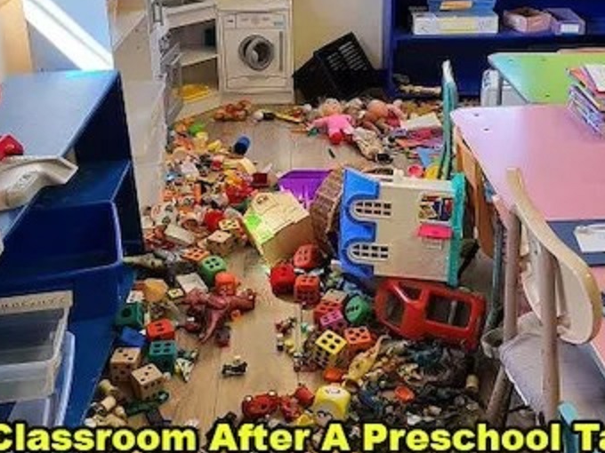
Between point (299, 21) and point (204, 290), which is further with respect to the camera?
point (299, 21)

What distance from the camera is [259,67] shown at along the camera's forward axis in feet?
14.8

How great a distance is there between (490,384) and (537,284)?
2.62ft

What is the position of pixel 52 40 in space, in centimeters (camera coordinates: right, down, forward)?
(-81, -61, 276)

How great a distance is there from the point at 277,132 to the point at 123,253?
1.63 metres

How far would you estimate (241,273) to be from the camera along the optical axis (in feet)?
9.78

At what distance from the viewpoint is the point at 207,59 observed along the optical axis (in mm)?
4537

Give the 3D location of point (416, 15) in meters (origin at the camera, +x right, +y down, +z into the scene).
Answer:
(0.60, -1.11, 4.35)

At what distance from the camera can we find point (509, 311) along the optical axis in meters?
1.91

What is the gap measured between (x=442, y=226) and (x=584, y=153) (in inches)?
18.3

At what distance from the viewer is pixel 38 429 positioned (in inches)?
71.7

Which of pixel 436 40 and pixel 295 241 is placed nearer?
pixel 295 241

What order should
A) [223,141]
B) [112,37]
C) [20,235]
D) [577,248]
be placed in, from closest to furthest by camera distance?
[577,248] → [20,235] → [112,37] → [223,141]

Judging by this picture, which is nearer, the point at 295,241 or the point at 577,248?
the point at 577,248

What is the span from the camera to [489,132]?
2.37 meters

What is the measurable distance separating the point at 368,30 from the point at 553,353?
3.42 m

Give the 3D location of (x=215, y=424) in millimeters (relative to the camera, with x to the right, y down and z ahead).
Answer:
(-225, 516, 2245)

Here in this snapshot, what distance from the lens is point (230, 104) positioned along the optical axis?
453cm

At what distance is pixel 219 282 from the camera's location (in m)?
2.83

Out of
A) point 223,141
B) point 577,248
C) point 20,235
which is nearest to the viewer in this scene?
point 577,248

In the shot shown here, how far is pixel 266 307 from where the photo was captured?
109 inches

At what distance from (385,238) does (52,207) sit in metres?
0.95

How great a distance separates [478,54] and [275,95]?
1.19 meters
